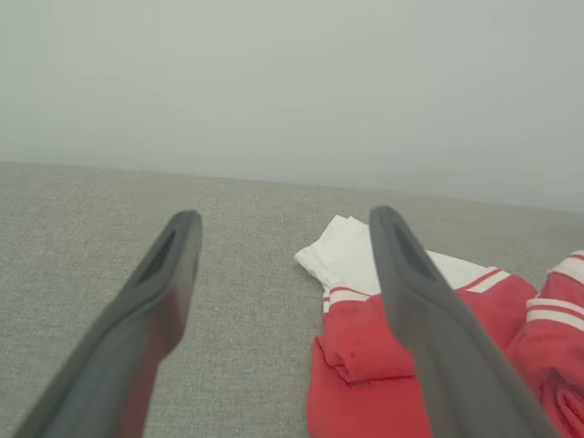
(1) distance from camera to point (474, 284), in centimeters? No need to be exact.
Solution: That's 31 cm.
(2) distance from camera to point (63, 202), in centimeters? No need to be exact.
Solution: That's 38 cm.
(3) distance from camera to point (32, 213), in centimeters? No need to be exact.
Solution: That's 36 cm.
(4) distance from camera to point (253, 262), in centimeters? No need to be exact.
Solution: That's 33 cm.
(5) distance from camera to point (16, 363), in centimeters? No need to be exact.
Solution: That's 24 cm.
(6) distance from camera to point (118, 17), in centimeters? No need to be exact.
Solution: That's 53 cm.
